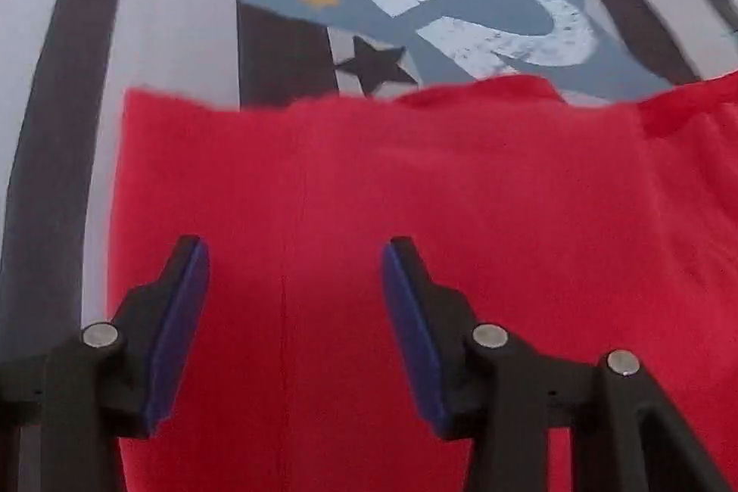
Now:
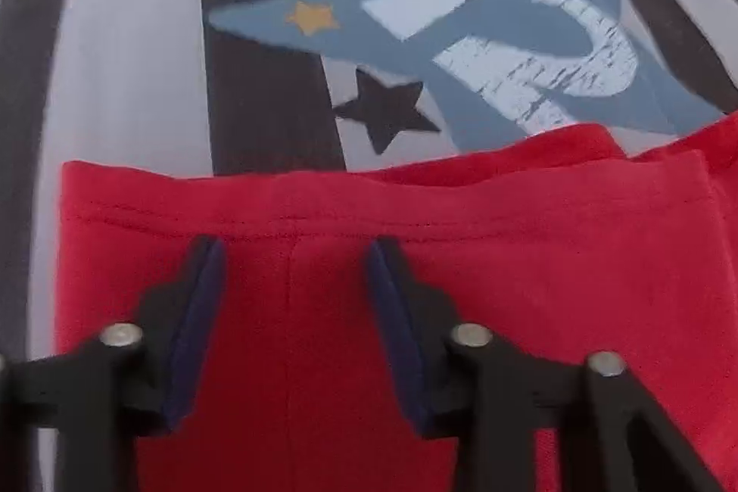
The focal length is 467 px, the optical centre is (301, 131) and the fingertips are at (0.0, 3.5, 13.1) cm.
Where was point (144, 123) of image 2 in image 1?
[186, 73]
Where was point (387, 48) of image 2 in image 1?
[380, 22]
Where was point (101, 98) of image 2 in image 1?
[153, 55]
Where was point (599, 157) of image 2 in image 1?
[540, 98]
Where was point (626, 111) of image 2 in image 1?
[579, 78]
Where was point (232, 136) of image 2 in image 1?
[256, 83]
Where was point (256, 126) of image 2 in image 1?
[275, 77]
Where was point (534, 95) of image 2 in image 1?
[498, 62]
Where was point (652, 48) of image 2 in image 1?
[612, 31]
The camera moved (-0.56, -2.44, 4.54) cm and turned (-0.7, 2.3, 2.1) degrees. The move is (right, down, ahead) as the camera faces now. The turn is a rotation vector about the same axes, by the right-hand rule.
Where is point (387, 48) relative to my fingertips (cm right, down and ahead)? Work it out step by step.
Same point in image 1: (380, 22)
Lens distortion: too large to triangulate
Depth by eye ~ 17.0 cm
Right of the camera = (x - centre x) * depth / focal length = (387 - 301) * 17.0 / 467 = 3.1 cm
Down from the camera = (y - centre y) * depth / focal length = (48 - 131) * 17.0 / 467 = -3.0 cm
Offset = (right, down, depth) - fingertips = (3.1, -3.0, 17.0) - (0.0, 3.5, 13.1) = (3.1, -6.5, 3.9) cm
Would closing now pinch that exact spot? no
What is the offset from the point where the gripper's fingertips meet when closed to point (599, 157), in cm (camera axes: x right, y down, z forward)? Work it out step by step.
Same point in image 1: (540, 98)
Lens distortion: too large to triangulate
Depth by eye ~ 13.7 cm
Right of the camera ~ 10.3 cm
Down from the camera ~ 0.9 cm
Offset = (right, down, depth) - fingertips = (10.3, 0.9, 13.7) - (0.0, 3.5, 13.1) = (10.3, -2.6, 0.6) cm
Would closing now pinch that exact spot? no
